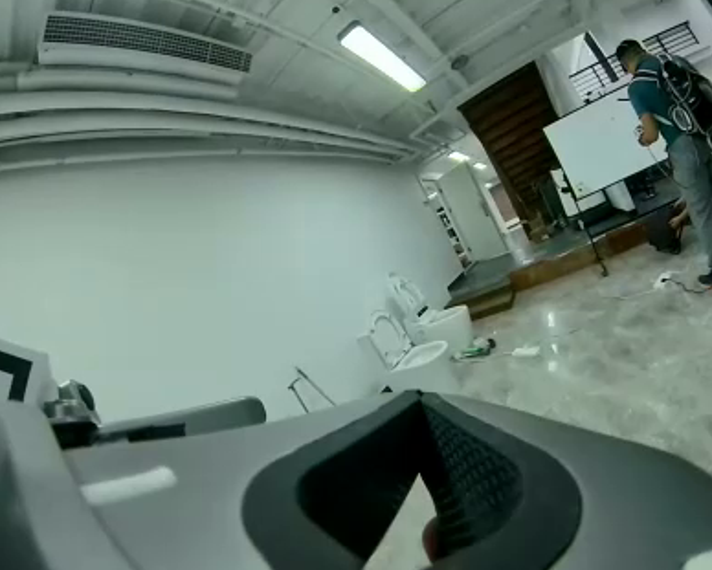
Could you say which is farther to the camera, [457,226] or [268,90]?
[457,226]

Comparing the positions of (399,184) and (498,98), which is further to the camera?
(399,184)

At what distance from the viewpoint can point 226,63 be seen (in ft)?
4.38

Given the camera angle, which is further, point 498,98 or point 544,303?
point 498,98

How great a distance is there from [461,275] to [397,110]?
8.077 ft

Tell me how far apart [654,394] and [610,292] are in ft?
3.73

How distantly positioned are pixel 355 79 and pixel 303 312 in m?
1.98

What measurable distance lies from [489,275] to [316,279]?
7.021 feet

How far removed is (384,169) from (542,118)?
2.15 metres

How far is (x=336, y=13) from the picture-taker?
4.373ft

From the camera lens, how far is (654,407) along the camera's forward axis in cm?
65.2

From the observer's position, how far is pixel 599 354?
1.13 meters

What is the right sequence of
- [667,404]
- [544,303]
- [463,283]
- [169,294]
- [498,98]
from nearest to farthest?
[667,404] → [169,294] → [544,303] → [498,98] → [463,283]

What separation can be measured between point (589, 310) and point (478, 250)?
274.7 cm

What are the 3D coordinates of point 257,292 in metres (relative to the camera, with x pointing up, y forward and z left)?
(-0.055, 1.993, 0.692)

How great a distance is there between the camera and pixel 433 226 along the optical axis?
3.89m

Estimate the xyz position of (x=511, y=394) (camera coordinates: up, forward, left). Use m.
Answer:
(-0.652, 1.384, -0.854)

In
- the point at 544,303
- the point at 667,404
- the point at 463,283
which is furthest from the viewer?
the point at 463,283

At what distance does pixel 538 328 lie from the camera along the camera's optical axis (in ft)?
5.94

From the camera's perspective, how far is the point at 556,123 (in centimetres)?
170.5

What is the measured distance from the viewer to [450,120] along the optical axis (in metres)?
3.15

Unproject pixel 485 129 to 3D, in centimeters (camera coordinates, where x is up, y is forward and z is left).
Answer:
(201.0, 298.3, -158.4)

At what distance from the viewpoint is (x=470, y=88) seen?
2262 millimetres
